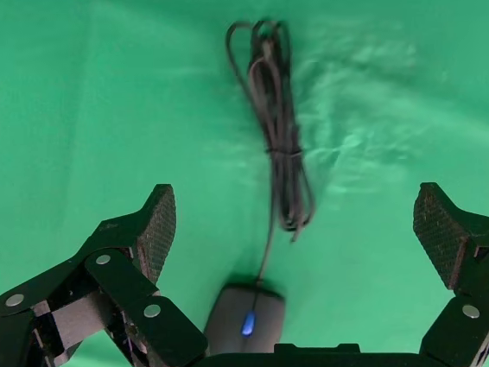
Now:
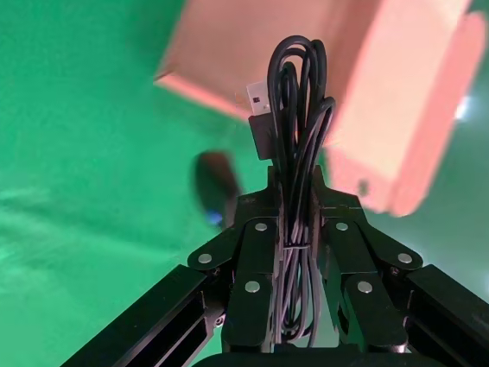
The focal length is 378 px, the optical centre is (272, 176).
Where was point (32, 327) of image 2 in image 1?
[368, 247]
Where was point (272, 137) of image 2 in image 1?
moved
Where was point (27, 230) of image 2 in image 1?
[375, 113]
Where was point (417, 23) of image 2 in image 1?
out of view
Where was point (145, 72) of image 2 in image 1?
out of view
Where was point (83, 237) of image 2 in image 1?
[443, 126]
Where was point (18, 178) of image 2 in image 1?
[371, 32]
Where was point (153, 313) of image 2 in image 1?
on the gripper
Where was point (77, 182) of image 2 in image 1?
[447, 38]
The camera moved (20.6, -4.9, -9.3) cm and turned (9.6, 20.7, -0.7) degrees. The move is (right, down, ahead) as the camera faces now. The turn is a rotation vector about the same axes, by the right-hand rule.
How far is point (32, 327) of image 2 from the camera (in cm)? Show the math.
In image 1: (368, 247)
Lens distortion: small
Without the rotation = (368, 247) rotated by (-9.6, -20.7, 0.7) degrees = (229, 314)
Disparity in x = 229 − 32 = 197 px
Pixels from centre = 229 − 272 = -43 px
Depth = (focal length × move right − pixels from centre × move ahead) / disparity = (378 × 20.6 − (-43) × (-9.3)) / 197 = (7786.8 − 399.9) / 197 = 7386.9 / 197 = 37.5 cm
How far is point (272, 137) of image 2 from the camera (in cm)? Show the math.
In image 1: it moved, so can't triangulate
Depth by eye ≈ 14.2 cm
